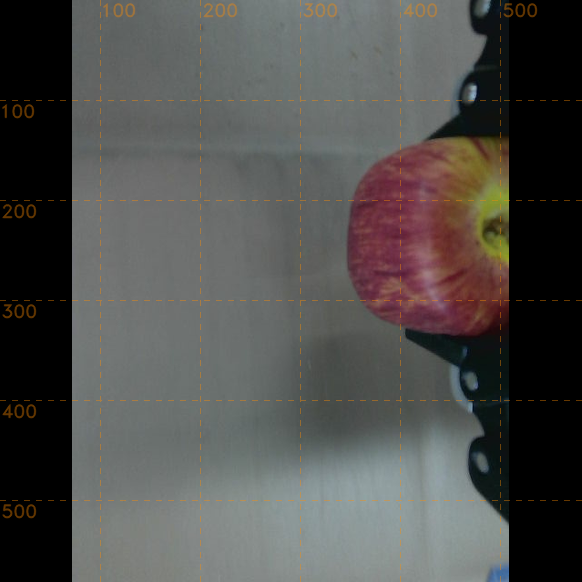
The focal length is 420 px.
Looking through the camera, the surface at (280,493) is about nineteen centimetres away.
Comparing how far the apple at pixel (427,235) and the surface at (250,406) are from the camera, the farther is the surface at (250,406).
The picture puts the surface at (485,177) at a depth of eleven centimetres.
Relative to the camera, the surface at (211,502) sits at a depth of eighteen centimetres.
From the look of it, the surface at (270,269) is nineteen centimetres from the camera.
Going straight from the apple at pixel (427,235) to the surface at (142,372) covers thirteen centimetres.
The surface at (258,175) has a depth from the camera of nineteen centimetres.
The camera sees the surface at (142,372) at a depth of eighteen centimetres.
